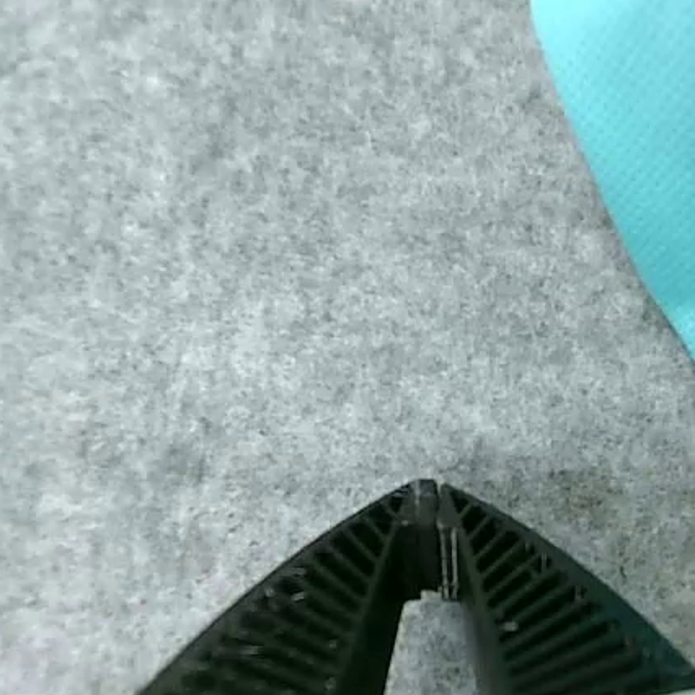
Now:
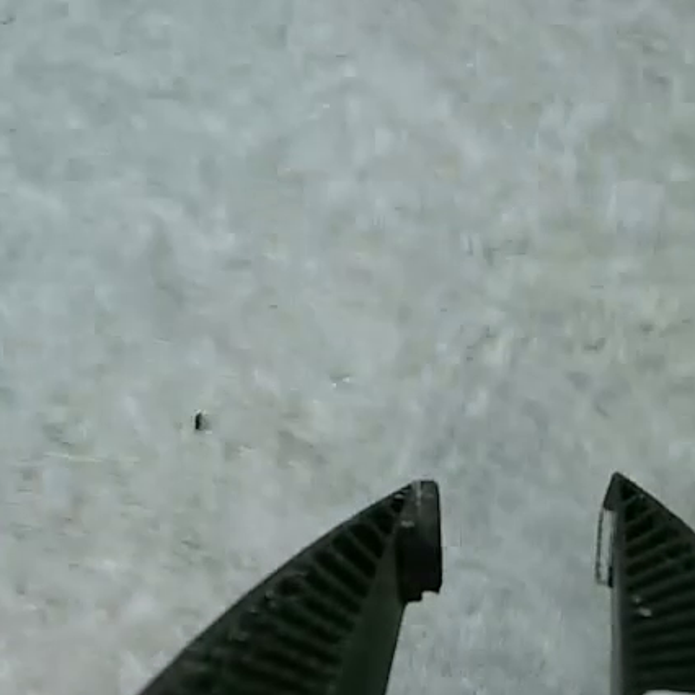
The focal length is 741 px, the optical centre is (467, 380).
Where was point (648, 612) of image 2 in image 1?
on the gripper
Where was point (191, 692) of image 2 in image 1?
on the gripper
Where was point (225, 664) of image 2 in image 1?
on the gripper
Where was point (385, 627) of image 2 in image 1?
on the gripper
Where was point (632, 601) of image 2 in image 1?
on the gripper
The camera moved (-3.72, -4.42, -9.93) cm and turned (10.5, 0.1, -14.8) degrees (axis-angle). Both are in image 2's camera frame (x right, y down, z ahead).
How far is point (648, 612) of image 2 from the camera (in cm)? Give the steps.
In image 1: it moves with the camera, so can't triangulate
Estimated depth ≈ 9.6 cm
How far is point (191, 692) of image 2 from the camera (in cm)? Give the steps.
In image 1: it moves with the camera, so can't triangulate
Estimated depth ≈ 8.2 cm
